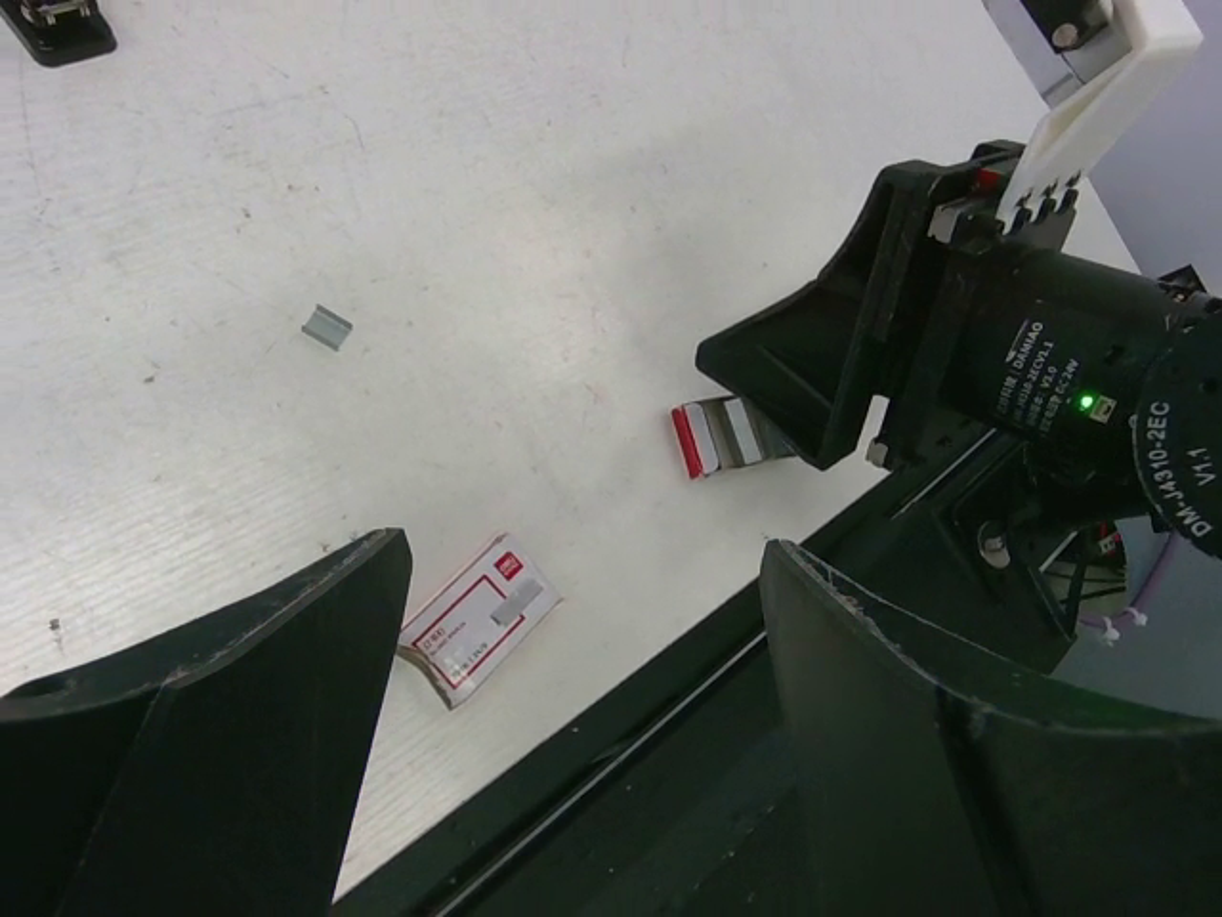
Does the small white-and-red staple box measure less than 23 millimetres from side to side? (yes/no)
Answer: No
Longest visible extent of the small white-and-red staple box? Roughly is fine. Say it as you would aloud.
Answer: Sixty-two millimetres
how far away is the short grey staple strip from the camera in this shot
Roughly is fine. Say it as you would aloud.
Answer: Three hundred twenty-nine millimetres
